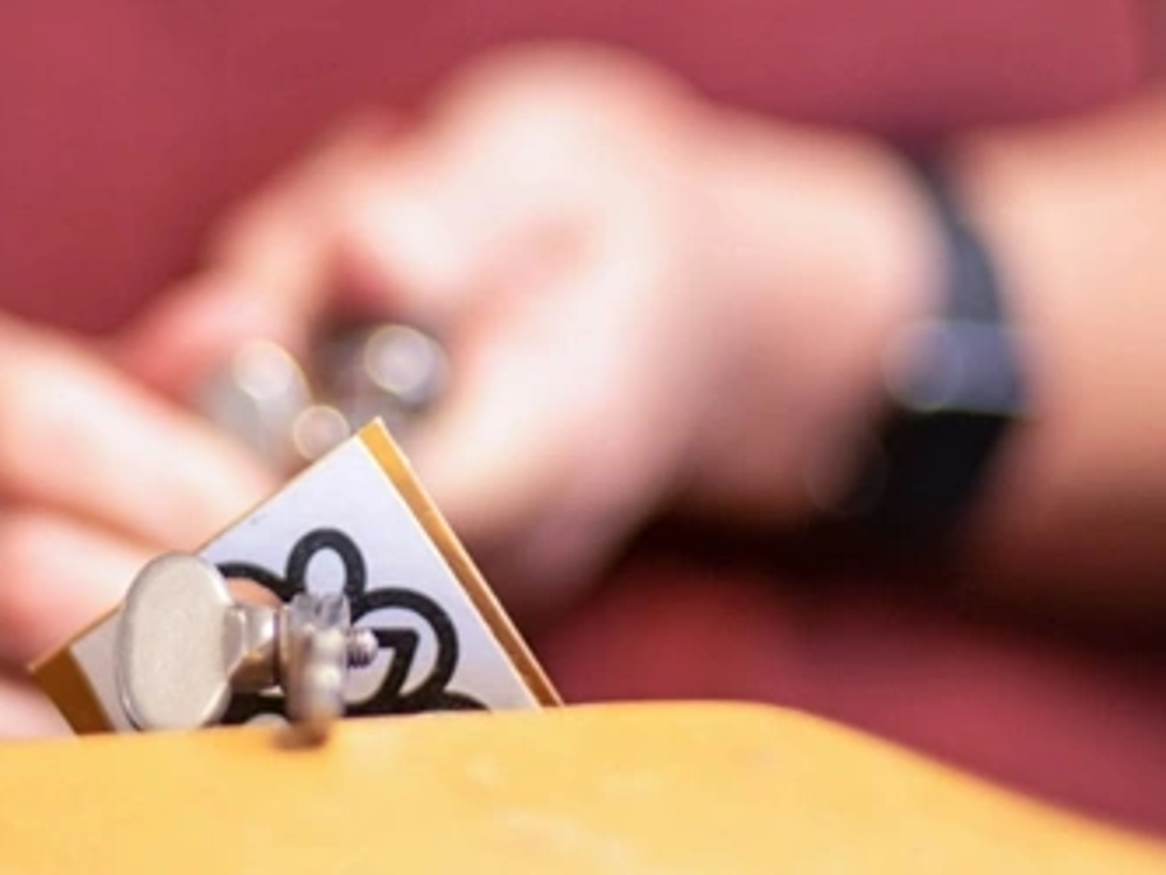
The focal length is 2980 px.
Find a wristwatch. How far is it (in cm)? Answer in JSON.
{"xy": [940, 397], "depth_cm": 51.6}
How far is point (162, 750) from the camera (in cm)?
27.3
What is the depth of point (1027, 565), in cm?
53.4
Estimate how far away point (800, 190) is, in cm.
54.4
